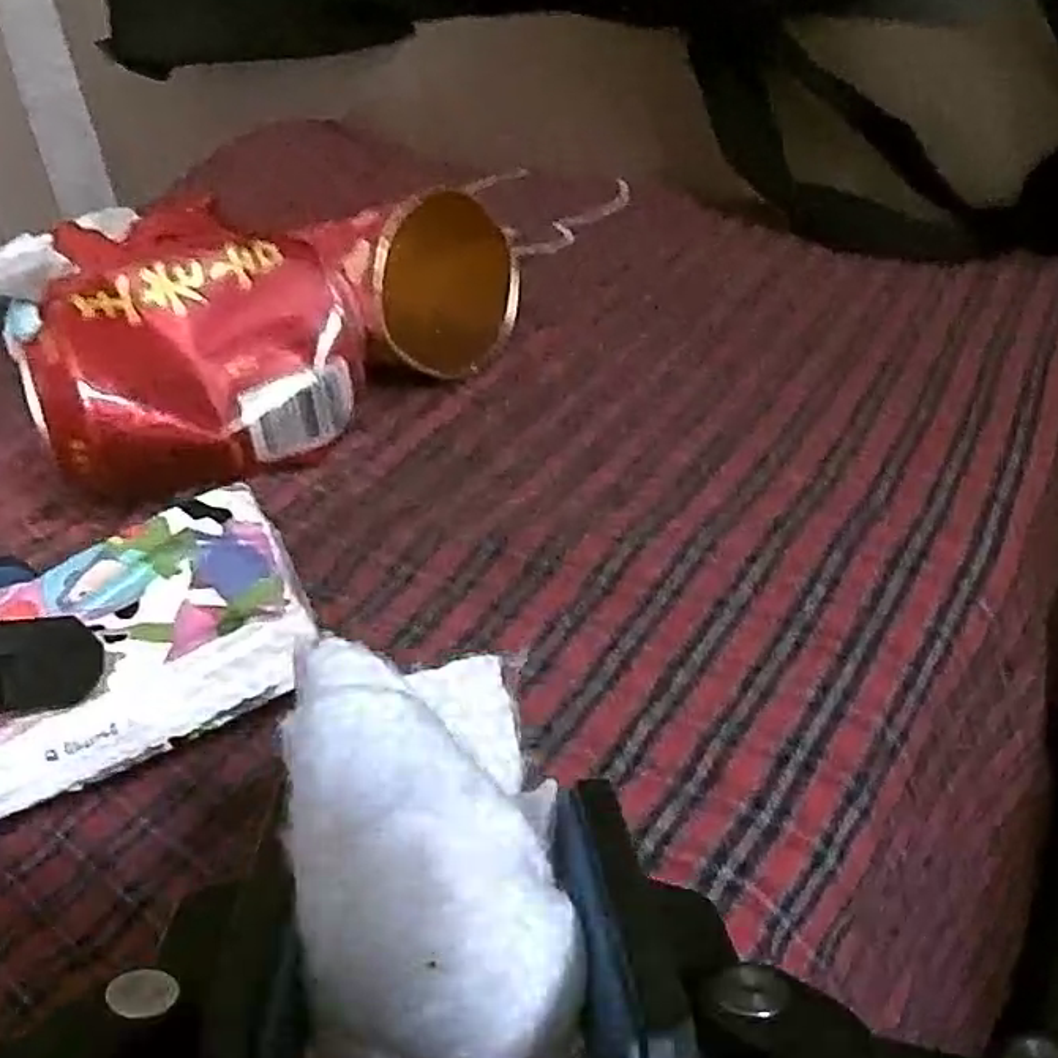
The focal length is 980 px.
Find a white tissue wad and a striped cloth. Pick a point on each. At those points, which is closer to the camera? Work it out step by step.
White tissue wad: pixel (431, 908), depth ~ 8.7 cm
Striped cloth: pixel (801, 523), depth ~ 24.8 cm
Comparison: 8.7 < 24.8
Closer to the camera: white tissue wad
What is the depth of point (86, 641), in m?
0.19
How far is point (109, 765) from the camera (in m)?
0.20
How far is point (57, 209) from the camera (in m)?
0.90
